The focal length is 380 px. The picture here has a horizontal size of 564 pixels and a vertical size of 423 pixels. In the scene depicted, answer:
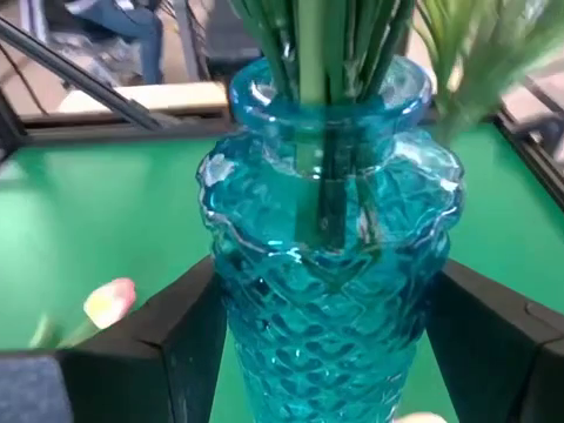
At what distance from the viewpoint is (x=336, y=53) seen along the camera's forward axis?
6.1cm

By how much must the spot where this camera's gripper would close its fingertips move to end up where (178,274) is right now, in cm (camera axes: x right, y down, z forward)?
(-11.5, 4.6, 27.5)

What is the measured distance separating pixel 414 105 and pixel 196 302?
5.6 centimetres

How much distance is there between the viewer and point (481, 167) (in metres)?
0.481

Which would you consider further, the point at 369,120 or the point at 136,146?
the point at 136,146

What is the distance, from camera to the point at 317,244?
0.070 m

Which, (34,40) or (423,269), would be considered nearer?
(423,269)

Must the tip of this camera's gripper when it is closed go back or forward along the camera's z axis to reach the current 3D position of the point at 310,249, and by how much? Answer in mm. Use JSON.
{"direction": "back", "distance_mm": 40}

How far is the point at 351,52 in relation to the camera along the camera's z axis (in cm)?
6.1

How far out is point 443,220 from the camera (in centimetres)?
7.5

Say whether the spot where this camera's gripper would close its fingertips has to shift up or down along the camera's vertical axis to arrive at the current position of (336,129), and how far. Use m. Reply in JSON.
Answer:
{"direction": "up", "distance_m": 0.031}

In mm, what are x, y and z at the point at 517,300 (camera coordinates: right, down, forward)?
(47, 18, 76)

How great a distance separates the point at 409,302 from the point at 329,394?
34mm

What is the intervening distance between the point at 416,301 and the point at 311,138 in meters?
0.043

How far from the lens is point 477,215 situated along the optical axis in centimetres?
42.0

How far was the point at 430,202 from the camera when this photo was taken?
7.4cm

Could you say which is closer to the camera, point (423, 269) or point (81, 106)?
point (423, 269)

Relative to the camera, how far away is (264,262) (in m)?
0.073

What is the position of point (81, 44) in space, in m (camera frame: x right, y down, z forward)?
(-1.155, -0.966, 2.149)

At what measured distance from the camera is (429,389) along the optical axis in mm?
290

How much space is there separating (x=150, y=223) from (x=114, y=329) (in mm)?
397

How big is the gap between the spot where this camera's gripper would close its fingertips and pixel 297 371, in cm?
2.8

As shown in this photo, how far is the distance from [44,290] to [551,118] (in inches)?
25.00

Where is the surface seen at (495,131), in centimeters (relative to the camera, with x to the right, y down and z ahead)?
(30.2, -11.4, 53.7)

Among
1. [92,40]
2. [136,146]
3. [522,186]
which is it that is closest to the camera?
[522,186]

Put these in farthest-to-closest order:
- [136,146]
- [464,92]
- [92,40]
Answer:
[92,40], [136,146], [464,92]

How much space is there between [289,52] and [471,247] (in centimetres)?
38.3
